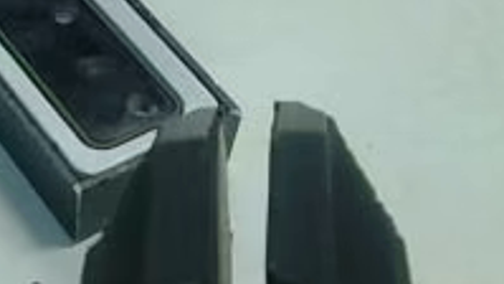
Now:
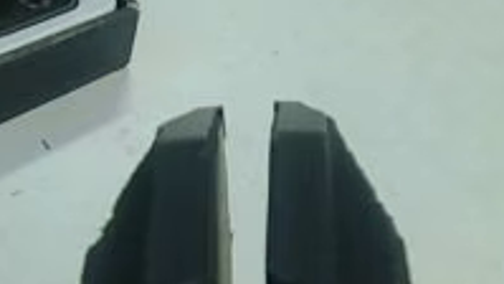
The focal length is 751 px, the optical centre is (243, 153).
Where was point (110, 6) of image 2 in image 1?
[214, 113]
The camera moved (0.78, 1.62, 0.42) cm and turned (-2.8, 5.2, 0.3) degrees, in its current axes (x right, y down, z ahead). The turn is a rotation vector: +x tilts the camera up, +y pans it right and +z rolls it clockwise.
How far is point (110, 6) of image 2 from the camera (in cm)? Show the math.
Match in image 1: (214, 113)
Lens distortion: small
Corrected for the turn = (214, 113) rotated by (2.8, -5.2, -0.3) degrees = (145, 76)
Shift in y = 76 - 6 = 70 px
Pixels from centre = 76 - 153 = -77 px
Depth = (focal length × move down - pixels from centre × move ahead) / shift = (751 × 1.62 - (-77) × 0.42) / 70 = (1216.62 - (-32.34)) / 70 = 1248.96 / 70 = 17.8 cm
